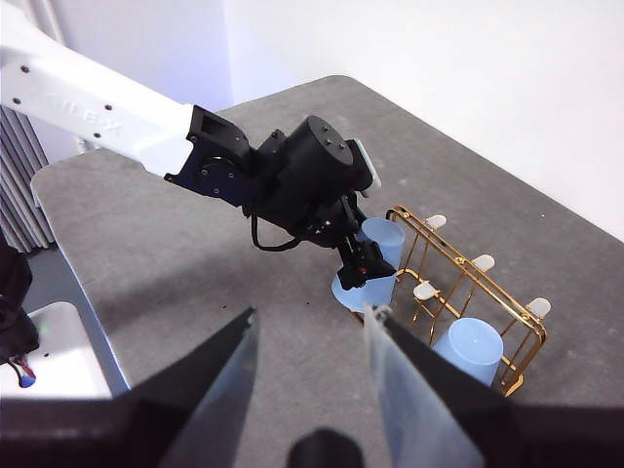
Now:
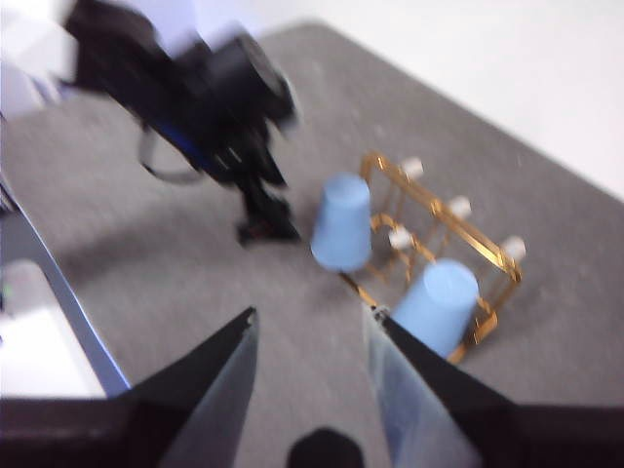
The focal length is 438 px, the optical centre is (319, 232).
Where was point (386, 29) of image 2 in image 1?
[412, 87]
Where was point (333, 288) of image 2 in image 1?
[355, 336]
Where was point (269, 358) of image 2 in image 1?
[291, 408]
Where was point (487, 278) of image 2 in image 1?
[512, 335]
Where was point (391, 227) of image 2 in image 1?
[415, 279]
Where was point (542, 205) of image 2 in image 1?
[568, 262]
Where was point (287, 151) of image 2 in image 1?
hidden
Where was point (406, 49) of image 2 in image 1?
[431, 106]
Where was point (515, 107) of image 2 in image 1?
[539, 164]
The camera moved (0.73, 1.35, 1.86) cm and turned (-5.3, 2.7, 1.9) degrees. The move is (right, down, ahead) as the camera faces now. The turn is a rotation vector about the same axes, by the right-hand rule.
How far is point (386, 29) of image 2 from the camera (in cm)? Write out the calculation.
In image 1: (412, 87)
Lens distortion: small
With the camera's turn undone = (412, 87) rotated by (5.3, -2.7, -1.9) degrees = (388, 39)
Parallax in y = 39 − 29 = 10 px
Pixels from centre = 39 − 232 = -193 px
Depth = (focal length × move down − pixels from centre × move ahead) / parallax = (438 × 1.35 − (-193) × 1.86) / 10 = (591.3 − (-358.98)) / 10 = 950.28 / 10 = 95.0 cm
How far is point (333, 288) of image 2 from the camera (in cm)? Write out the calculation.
In image 1: (355, 336)
Lens distortion: small
With the camera's turn undone = (355, 336) rotated by (5.3, -2.7, -1.9) degrees = (337, 293)
Parallax in y = 293 − 288 = 5 px, too small to triangulate
Depth ≈ 61.2 cm
